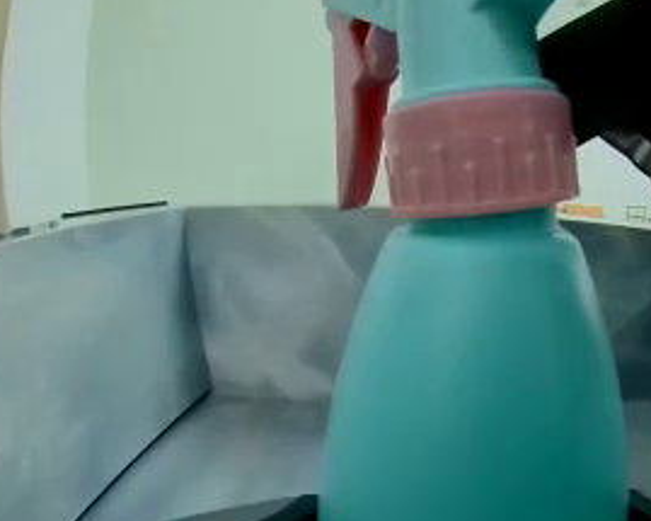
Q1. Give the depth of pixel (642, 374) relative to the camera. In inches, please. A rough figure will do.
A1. 7 inches

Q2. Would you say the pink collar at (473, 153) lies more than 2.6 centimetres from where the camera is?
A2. yes

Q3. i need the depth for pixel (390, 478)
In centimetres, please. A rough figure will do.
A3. 7 centimetres

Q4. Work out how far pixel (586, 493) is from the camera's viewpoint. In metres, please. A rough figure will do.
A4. 0.05 metres

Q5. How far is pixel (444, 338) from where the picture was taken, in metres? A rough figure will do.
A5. 0.06 metres

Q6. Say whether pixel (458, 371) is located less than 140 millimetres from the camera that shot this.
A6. yes

